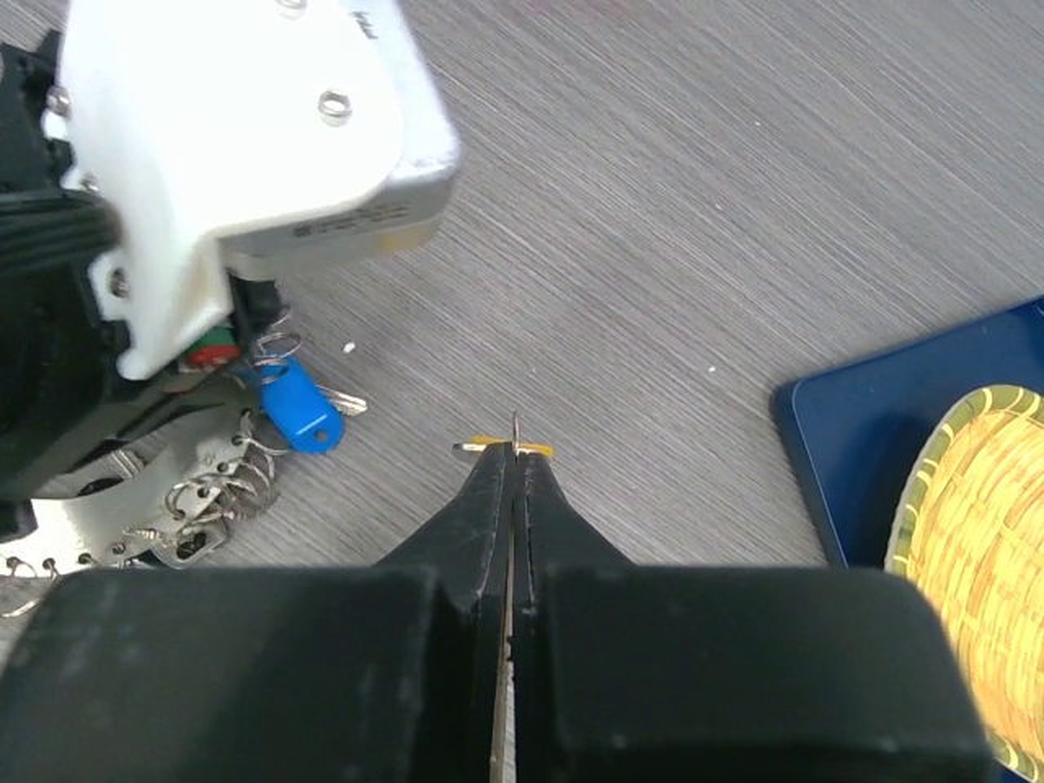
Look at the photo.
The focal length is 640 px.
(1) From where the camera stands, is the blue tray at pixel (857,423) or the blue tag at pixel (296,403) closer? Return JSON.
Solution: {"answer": "blue tag"}
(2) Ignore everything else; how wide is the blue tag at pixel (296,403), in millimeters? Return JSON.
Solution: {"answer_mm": 21}
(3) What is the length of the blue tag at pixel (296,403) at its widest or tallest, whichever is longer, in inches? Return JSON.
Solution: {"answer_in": 1.5}
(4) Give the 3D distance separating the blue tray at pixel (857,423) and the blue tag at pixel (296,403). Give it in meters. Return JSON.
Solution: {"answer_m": 0.268}
